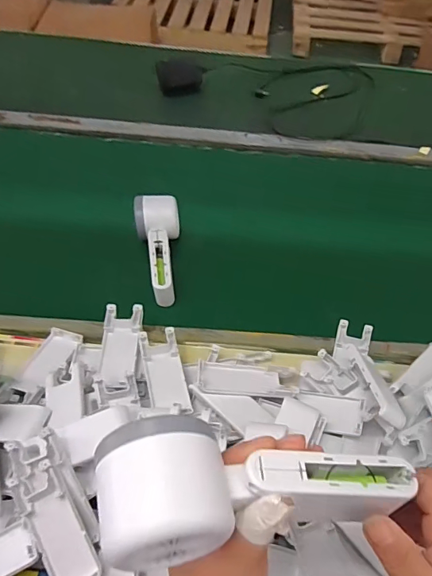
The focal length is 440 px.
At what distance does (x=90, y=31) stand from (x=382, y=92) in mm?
1223

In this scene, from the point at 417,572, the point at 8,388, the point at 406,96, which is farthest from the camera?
the point at 406,96

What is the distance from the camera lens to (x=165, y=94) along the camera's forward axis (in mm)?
938

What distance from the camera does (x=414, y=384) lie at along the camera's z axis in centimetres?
43.5

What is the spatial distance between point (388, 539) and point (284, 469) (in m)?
0.07

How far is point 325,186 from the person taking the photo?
32.36 inches

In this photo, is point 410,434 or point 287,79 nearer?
point 410,434

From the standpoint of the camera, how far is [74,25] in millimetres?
1785

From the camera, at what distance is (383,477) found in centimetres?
24.0

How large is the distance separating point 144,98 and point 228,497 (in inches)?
34.90

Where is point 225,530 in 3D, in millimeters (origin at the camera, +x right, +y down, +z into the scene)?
(4, 112, 192)

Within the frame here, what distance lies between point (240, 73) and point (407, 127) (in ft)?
1.19

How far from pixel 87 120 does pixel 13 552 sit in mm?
727

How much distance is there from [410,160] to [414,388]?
19.94 inches

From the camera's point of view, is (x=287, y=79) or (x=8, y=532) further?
(x=287, y=79)

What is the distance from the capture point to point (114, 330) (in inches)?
20.42

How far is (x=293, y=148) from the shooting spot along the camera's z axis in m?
0.82

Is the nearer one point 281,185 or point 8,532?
point 8,532

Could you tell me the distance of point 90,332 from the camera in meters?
0.55

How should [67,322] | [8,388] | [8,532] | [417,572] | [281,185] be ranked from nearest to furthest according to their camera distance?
[417,572], [8,532], [8,388], [67,322], [281,185]

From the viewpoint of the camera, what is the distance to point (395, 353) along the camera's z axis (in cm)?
50.8

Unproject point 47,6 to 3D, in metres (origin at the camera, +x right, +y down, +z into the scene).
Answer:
(-0.564, -0.955, 1.822)

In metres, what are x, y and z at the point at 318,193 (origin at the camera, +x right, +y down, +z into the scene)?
(0.193, -0.167, 0.827)
